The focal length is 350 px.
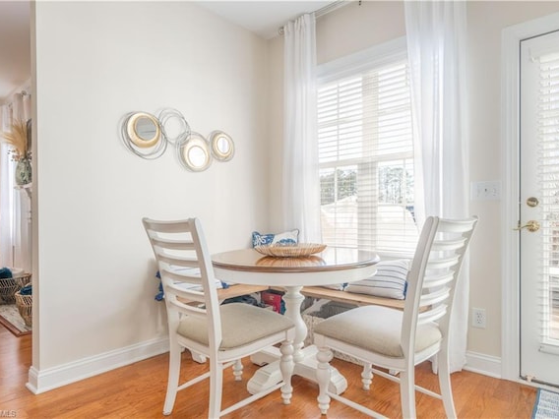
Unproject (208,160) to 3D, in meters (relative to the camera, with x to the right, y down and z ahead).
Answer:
(-0.60, -0.41, 2.94)

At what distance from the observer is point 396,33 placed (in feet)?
8.41

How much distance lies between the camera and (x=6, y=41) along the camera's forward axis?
141 inches

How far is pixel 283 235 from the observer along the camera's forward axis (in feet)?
9.91

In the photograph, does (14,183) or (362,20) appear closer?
(362,20)

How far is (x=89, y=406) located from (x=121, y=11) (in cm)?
248

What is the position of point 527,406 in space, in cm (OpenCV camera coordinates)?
(128, 101, 176)

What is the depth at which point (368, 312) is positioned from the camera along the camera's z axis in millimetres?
1707

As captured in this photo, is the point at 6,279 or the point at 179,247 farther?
the point at 6,279

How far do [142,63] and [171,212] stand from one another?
1.11 metres

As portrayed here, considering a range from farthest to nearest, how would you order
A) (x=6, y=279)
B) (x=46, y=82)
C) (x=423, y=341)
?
(x=6, y=279), (x=46, y=82), (x=423, y=341)

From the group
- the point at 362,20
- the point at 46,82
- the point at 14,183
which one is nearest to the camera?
the point at 46,82

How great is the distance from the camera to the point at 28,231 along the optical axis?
4.50 metres

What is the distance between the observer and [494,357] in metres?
2.11

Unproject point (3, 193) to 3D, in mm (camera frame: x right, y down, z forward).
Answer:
(-4076, -239, 5275)

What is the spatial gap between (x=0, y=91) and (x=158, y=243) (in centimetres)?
516

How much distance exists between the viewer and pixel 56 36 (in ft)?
6.99

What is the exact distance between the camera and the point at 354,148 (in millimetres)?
2876

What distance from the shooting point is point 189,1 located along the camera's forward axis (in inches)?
113

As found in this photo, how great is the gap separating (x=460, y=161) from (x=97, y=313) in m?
2.51

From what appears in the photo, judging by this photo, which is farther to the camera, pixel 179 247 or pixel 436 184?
pixel 436 184

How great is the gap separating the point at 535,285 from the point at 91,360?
2.74 meters

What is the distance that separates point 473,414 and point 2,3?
4.39 metres
